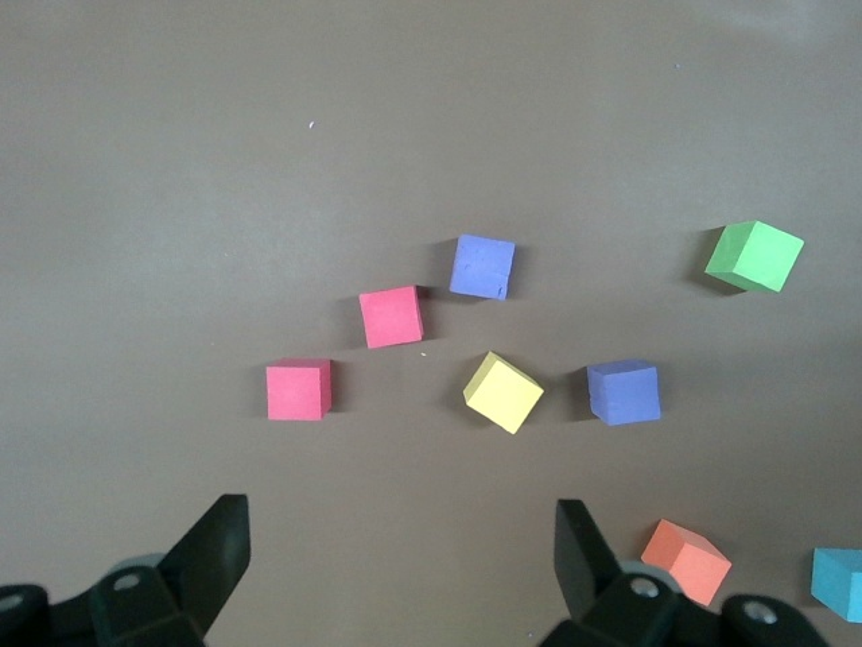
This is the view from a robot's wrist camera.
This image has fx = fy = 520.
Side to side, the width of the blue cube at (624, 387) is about 7.3cm.
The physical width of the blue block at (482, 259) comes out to 6.0cm.
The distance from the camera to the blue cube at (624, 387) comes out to 57.3cm.
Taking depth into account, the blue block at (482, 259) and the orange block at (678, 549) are 40.3cm apart.
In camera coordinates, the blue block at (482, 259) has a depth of 55.6cm.
